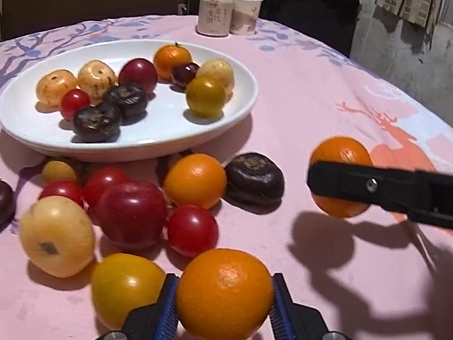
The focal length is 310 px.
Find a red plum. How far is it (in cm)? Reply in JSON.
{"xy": [131, 213], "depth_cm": 14.9}
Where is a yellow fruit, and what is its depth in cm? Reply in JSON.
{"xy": [125, 287], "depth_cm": 11.7}
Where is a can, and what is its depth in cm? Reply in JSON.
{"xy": [214, 13], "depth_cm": 49.7}
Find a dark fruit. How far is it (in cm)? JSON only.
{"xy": [253, 178], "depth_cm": 20.0}
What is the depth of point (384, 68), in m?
1.450
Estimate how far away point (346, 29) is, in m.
1.476
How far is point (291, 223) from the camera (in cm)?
20.1
